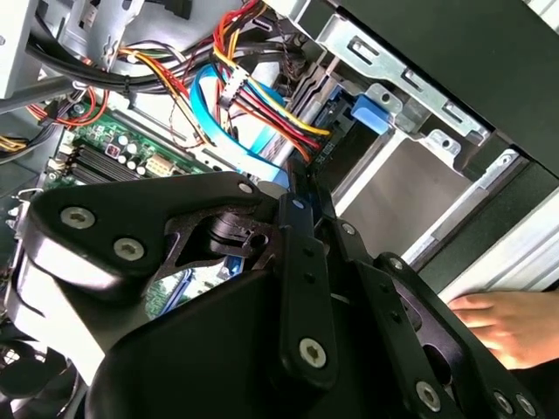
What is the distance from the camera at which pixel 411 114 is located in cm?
15.8

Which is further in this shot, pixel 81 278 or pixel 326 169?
pixel 326 169

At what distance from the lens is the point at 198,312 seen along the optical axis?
0.232 ft

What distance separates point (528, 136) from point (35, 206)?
0.170m

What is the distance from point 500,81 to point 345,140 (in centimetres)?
6.4

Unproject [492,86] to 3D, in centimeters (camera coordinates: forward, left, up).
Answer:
(13.2, -8.2, 4.7)

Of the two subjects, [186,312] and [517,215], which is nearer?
[186,312]

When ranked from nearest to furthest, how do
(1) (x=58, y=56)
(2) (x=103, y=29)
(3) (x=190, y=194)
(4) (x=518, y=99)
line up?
(3) (x=190, y=194), (4) (x=518, y=99), (1) (x=58, y=56), (2) (x=103, y=29)

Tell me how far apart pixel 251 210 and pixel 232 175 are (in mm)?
14

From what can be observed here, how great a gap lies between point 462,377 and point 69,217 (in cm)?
10.0

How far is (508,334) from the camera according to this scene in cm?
37.0

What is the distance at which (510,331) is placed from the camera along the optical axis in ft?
1.216

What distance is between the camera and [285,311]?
0.233 feet

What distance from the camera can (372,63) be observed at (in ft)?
0.435

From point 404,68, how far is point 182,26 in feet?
0.696

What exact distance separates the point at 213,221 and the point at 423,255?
115 millimetres

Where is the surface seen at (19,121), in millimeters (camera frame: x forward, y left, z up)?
(307, 232, 77)

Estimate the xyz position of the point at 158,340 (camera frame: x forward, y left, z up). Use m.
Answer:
(0.061, 0.021, -0.024)

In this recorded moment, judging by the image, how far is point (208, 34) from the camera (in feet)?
0.916

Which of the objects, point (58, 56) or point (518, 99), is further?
point (58, 56)

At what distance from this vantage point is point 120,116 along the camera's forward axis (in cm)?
30.4

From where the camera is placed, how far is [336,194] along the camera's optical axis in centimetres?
17.6

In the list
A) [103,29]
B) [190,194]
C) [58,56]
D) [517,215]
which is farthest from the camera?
[103,29]
